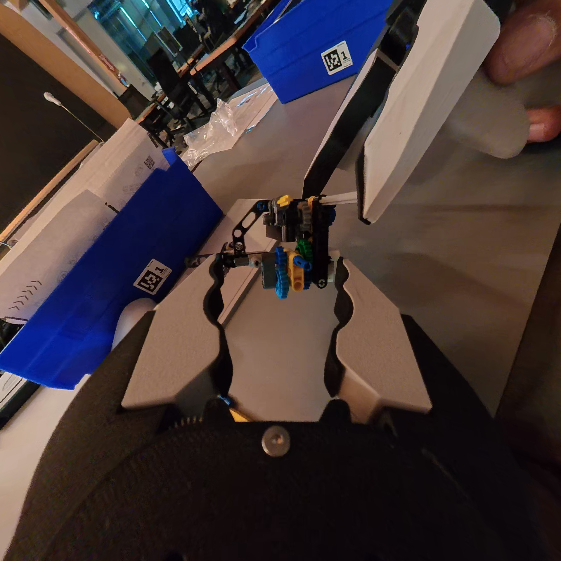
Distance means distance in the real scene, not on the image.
What is the Euclidean distance between the point at x=451, y=304 and the point at x=267, y=70?
=> 465 mm
What is the Euclidean distance between the point at x=125, y=80 and the point at x=143, y=86?
=> 342 mm
What is the Euclidean distance between the point at x=67, y=358 and the point at x=242, y=73?
=> 5143 mm
Determine whether the point at x=267, y=70 is positioned farther from the camera than the point at x=125, y=80. (Y/N)
=> N
camera to the point at x=451, y=304 distance pls
=> Roughly 137 mm from the viewpoint.
